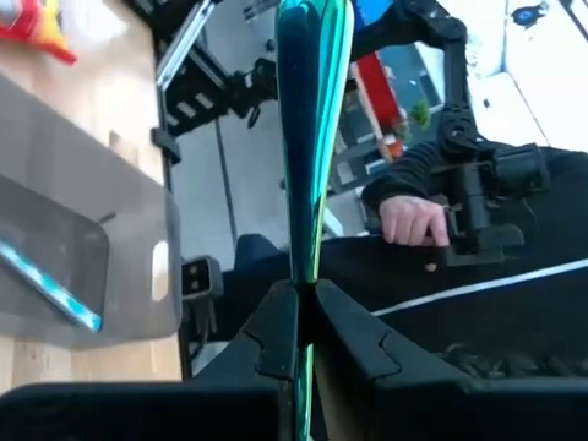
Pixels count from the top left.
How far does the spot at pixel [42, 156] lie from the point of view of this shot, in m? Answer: 0.295 metres
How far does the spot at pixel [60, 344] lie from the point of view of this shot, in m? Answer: 0.290 metres
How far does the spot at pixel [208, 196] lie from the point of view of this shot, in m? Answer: 2.409 metres
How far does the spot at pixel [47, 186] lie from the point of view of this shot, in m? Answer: 0.325 metres
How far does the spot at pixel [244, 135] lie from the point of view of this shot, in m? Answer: 3.290 metres
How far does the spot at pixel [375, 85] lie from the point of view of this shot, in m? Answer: 3.605 metres
